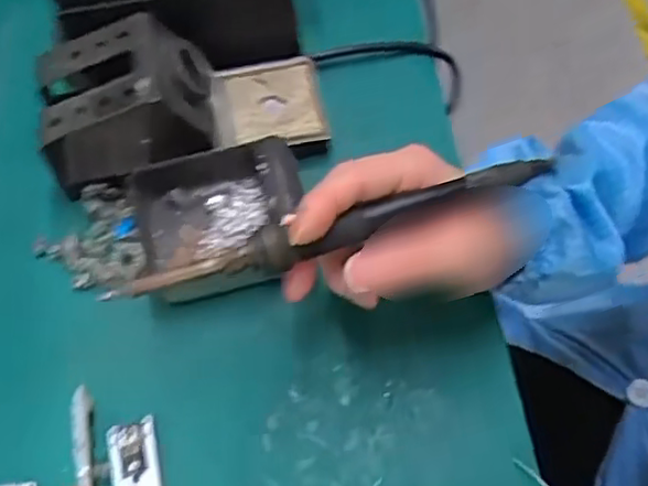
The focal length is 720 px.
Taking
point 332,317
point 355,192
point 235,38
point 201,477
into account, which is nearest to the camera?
point 355,192

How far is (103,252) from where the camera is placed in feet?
1.330

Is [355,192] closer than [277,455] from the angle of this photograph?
Yes

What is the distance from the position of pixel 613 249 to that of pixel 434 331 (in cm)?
10.2

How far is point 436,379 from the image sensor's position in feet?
1.230

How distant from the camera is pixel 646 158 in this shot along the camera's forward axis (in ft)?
1.323

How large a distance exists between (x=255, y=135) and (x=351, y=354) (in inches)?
5.85

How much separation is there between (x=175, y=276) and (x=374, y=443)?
131mm

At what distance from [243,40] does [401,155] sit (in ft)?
0.598

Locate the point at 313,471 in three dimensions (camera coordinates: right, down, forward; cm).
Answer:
(-0.5, 11.1, 35.3)

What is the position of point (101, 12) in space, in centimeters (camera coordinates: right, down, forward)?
(-12.8, -13.3, 41.3)

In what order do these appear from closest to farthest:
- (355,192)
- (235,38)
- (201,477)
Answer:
(355,192) → (201,477) → (235,38)

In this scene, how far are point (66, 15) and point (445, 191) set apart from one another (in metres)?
0.247

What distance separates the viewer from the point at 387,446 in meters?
0.359

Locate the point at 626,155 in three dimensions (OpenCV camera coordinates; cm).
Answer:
(16.8, -4.8, 39.3)

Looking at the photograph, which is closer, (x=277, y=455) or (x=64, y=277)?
(x=277, y=455)

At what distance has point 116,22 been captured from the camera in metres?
0.409

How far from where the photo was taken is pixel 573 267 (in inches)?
13.93

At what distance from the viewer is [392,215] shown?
32.6 centimetres

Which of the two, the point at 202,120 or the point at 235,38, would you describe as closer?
the point at 202,120

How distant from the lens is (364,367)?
1.237ft

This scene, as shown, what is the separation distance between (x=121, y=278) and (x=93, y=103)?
9.5cm

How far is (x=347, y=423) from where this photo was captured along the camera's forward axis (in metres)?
0.364
